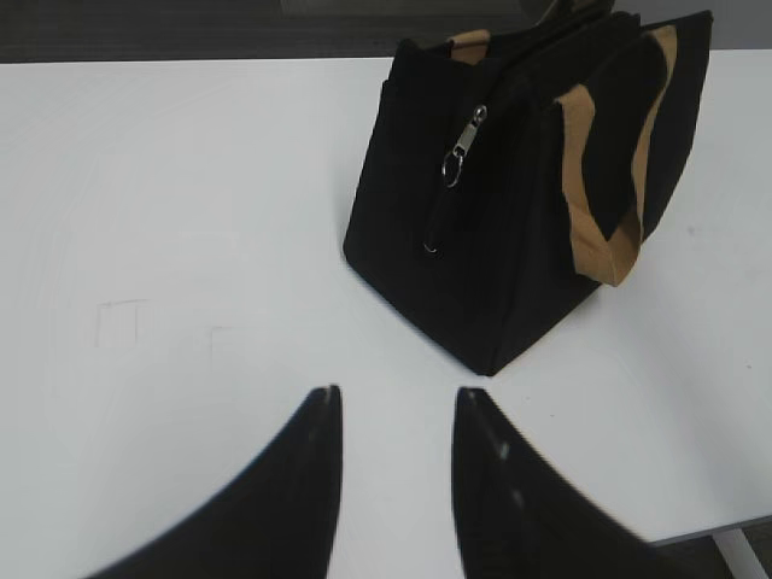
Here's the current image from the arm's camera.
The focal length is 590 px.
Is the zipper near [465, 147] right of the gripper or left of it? I'd say right.
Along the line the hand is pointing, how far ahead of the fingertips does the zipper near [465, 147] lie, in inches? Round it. Around 9 in to go.
